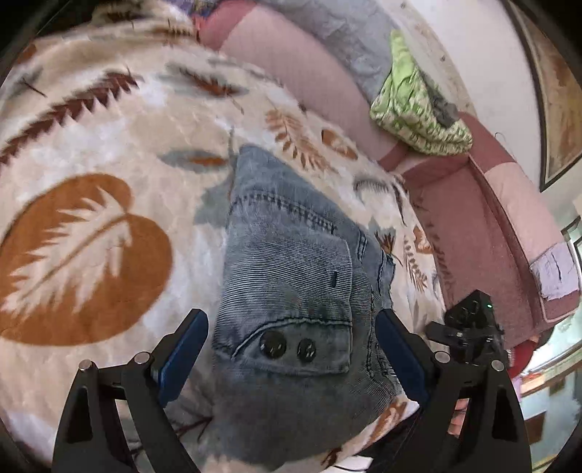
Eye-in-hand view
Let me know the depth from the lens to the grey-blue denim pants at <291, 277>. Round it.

about 0.13 meters

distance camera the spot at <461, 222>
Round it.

about 0.63 meters

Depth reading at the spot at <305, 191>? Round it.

about 0.17 meters

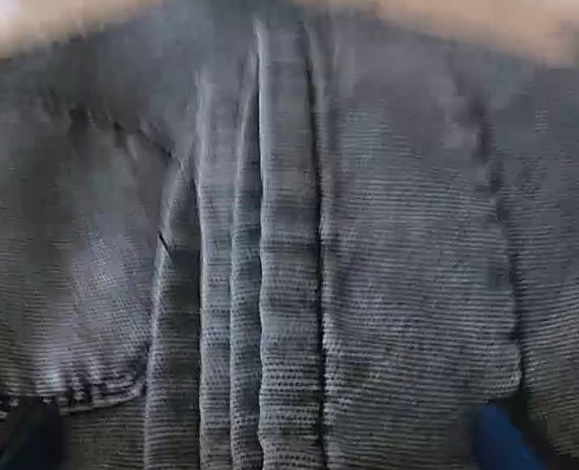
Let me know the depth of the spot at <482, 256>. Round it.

about 0.13 meters

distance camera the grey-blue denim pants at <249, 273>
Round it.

about 0.12 meters

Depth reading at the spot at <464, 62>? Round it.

about 0.17 meters

